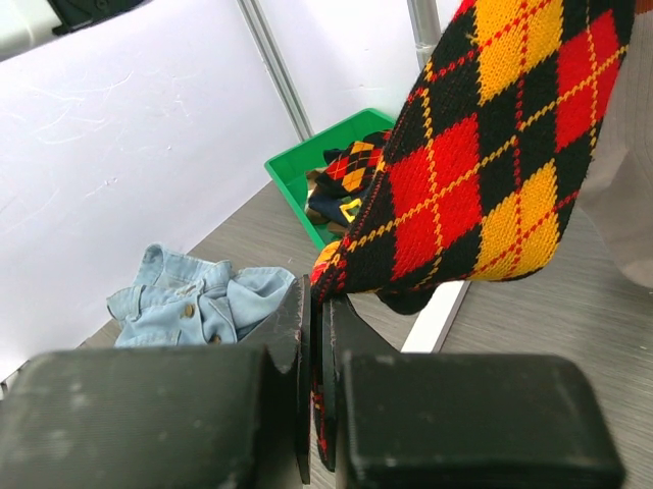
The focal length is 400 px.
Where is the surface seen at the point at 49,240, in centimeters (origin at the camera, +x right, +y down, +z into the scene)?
(-46.7, -0.5, 66.3)

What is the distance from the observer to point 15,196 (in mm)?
620

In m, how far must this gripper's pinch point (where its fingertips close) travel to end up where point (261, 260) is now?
0.514

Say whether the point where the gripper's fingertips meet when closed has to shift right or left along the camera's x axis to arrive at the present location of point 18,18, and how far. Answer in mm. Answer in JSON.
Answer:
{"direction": "left", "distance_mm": 156}

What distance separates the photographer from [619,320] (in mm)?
365

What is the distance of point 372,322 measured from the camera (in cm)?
47.1

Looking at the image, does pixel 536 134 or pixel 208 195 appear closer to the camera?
pixel 536 134

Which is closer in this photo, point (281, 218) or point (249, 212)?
point (281, 218)

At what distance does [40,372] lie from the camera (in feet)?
0.110

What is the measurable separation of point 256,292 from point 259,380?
509 millimetres

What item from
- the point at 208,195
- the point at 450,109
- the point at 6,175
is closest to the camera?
the point at 450,109

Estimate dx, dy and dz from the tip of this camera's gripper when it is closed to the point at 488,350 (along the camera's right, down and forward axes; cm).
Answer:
(16.0, 8.7, 24.1)

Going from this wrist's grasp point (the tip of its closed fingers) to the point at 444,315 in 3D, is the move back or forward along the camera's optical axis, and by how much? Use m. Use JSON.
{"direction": "forward", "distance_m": 0.270}

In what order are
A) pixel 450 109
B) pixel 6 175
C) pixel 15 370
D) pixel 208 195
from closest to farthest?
pixel 450 109, pixel 6 175, pixel 15 370, pixel 208 195

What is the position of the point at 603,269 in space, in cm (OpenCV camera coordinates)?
(28.6, 2.7, 41.1)

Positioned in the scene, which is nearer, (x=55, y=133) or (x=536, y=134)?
(x=536, y=134)

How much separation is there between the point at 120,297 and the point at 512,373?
2.118 ft

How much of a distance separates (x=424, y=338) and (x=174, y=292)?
1.170ft

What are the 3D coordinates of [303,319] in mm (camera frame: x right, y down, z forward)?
(-6, 19, 102)

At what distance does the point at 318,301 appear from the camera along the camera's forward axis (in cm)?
11.9

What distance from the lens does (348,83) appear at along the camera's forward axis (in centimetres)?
80.3

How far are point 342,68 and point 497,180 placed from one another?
72.8 cm

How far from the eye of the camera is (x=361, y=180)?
2.035 ft

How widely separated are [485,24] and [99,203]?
28.87 inches

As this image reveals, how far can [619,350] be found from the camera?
0.346 m

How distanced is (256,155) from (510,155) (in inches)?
32.06

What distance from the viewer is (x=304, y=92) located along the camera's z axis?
89.7 cm
